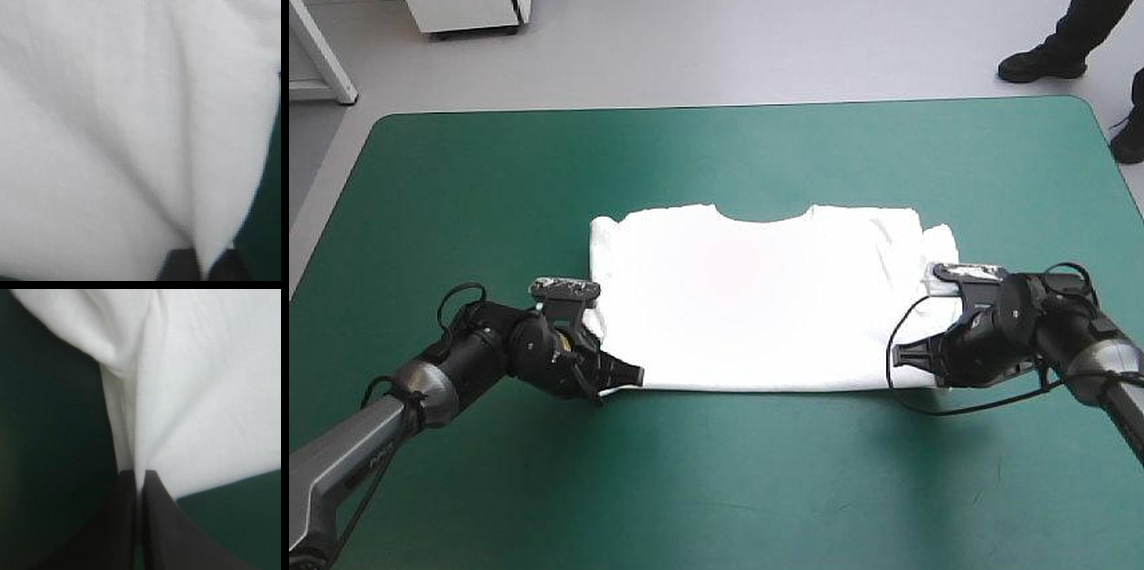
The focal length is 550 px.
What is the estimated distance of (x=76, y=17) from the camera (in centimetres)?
14.5

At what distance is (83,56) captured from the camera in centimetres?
14.5

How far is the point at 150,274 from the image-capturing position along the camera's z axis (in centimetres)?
14.6

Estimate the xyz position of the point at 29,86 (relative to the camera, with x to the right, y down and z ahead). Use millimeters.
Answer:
(-30, -14, 152)

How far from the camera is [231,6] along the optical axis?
133mm

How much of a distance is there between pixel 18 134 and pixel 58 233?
0.095ft

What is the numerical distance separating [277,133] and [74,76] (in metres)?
0.057

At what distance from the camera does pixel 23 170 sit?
0.508 feet

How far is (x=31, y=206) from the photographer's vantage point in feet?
0.510

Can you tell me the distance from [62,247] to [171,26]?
2.64 inches

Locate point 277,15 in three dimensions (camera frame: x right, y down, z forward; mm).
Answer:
(33, -30, 131)

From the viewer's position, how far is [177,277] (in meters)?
0.102

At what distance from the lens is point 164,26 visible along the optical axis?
0.139 meters

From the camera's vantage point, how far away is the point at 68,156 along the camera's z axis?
5.97 inches

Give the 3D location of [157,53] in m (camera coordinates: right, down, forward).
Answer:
(0.004, -0.022, 0.140)
